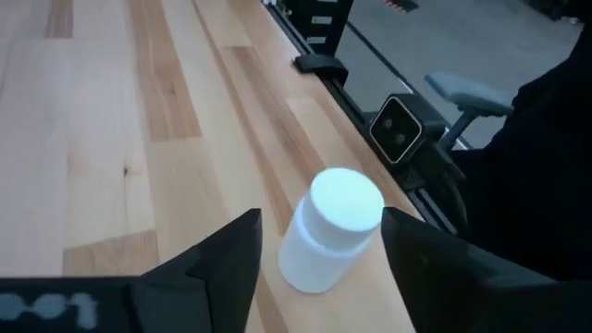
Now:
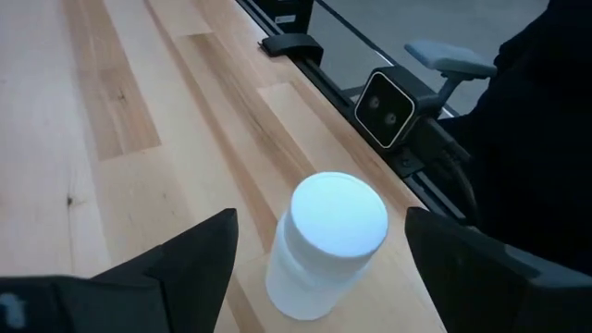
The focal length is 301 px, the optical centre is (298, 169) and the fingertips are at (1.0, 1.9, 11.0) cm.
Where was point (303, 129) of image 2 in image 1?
[322, 138]
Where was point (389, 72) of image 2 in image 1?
[404, 98]
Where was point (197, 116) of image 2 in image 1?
[233, 116]
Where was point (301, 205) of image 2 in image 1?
[317, 188]
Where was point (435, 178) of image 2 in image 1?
[434, 196]
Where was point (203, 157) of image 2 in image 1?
[235, 151]
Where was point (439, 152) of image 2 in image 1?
[440, 171]
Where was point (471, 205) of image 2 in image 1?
[463, 221]
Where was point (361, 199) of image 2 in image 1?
[364, 191]
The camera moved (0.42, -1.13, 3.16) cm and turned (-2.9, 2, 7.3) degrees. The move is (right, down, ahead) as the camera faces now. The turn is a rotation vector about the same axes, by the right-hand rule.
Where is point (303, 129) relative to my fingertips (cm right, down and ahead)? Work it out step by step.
In image 1: (322, 138)
Lens distortion: small
Corrected for the turn = (322, 138) rotated by (2.9, -2, -7.3) degrees = (306, 120)
Disparity in y = 120 − 129 = -9 px, too small to triangulate
Depth ≈ 23.5 cm
Right of the camera = (x − centre x) × depth / focal length = (303 − 298) × 23.5 / 301 = 0.4 cm
Down from the camera = (y − centre y) × depth / focal length = (129 − 169) × 23.5 / 301 = -3.1 cm
Offset = (right, down, depth) − fingertips = (0.4, -3.1, 23.5) − (1.0, 1.9, 11.0) = (-0.6, -5.0, 12.5) cm
Between the fingers? no
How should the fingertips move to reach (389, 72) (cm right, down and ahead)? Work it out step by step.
In image 1: (404, 98)
Lens distortion: small
Corrected for the turn = (404, 98) rotated by (2.9, -2, -7.3) degrees = (383, 70)
Disparity in x = 383 − 389 = -6 px, too small to triangulate
Depth ≈ 20.5 cm
Right of the camera = (x − centre x) × depth / focal length = (389 − 298) × 20.5 / 301 = 6.2 cm
Down from the camera = (y − centre y) × depth / focal length = (72 − 169) × 20.5 / 301 = -6.6 cm
Offset = (right, down, depth) − fingertips = (6.2, -6.6, 20.5) − (1.0, 1.9, 11.0) = (5.2, -8.5, 9.5) cm
Between the fingers? no
